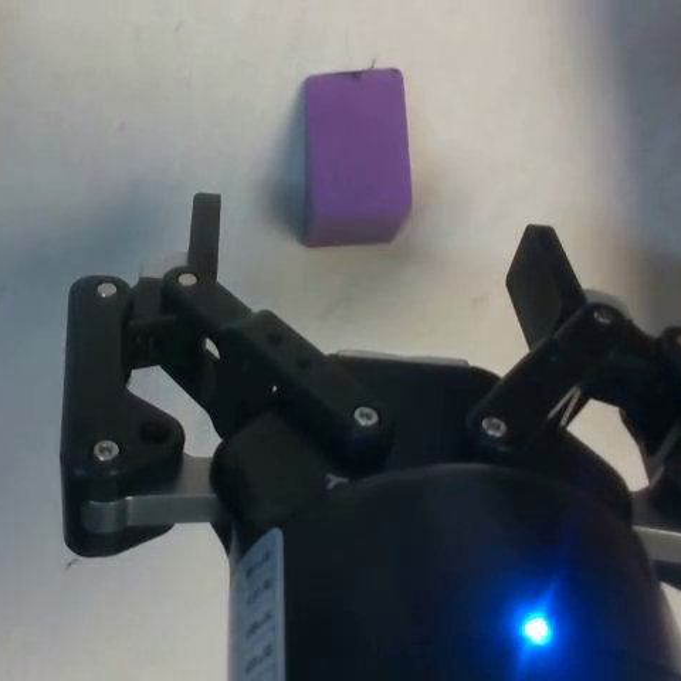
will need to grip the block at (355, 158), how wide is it roughly 29 millimeters
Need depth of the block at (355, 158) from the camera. roughly 248 millimeters
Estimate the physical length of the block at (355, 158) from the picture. roughly 52 millimeters
